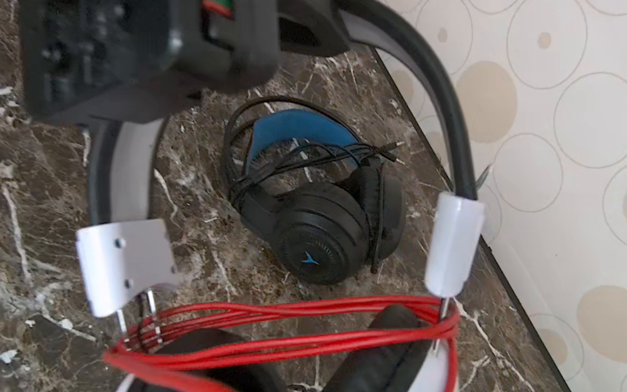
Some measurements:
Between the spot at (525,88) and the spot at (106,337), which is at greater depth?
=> the spot at (525,88)
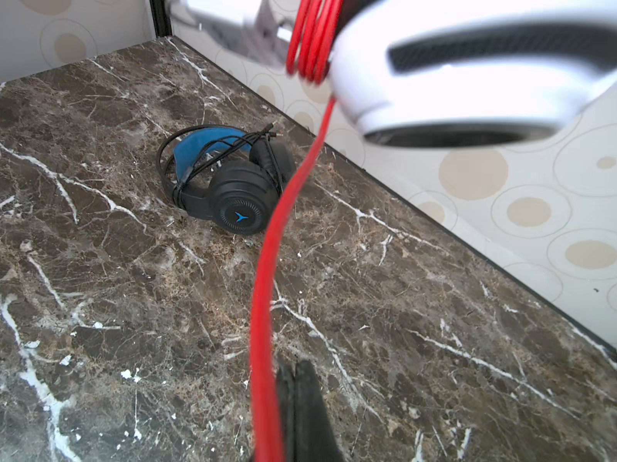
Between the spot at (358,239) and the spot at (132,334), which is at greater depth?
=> the spot at (358,239)
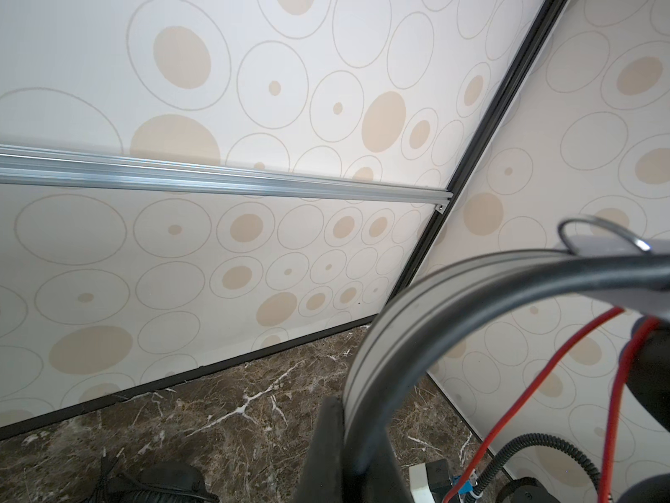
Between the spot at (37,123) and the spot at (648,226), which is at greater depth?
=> the spot at (648,226)
